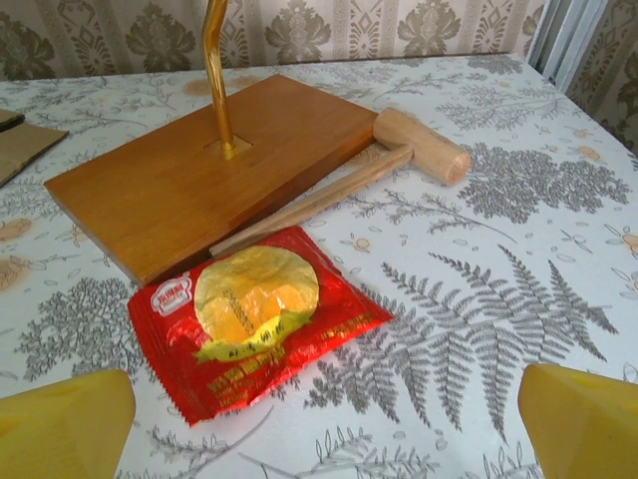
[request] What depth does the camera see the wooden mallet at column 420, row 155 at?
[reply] 10.6 inches
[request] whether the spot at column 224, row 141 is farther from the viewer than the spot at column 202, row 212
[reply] yes
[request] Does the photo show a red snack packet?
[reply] yes
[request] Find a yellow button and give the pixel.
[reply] no yellow button visible
